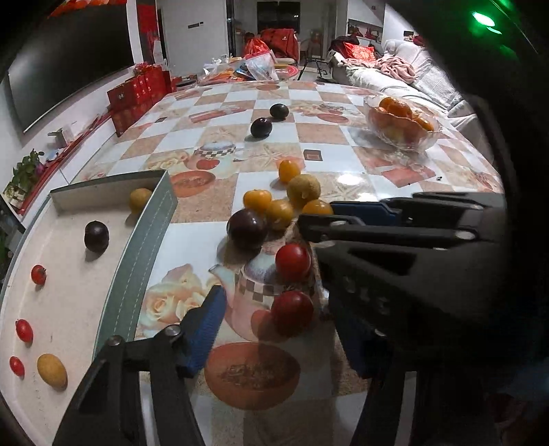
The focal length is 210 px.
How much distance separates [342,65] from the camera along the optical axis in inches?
66.12

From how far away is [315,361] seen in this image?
102 mm

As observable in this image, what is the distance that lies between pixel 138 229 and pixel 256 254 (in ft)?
0.27

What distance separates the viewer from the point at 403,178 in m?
0.20

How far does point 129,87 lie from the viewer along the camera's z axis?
4.206 feet

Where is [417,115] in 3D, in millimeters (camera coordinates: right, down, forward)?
(218, -185, 234)

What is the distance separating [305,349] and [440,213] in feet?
0.35

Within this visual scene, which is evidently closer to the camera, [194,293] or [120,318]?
[120,318]

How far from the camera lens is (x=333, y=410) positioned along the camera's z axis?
3.25 inches

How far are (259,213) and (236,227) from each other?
0.088ft

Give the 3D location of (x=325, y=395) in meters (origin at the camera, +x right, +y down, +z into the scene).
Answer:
(0.027, 0.088, 0.089)

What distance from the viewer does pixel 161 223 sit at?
145 mm

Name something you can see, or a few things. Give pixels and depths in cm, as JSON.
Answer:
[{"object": "cherry tomato", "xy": [292, 313], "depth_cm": 10.3}, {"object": "sofa", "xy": [369, 77], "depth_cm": 125.8}]

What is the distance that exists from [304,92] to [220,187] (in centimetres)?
34.6

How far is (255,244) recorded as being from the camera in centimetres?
13.6

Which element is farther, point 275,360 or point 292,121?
point 292,121

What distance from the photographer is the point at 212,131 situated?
26.5 cm

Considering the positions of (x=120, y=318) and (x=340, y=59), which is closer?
(x=120, y=318)
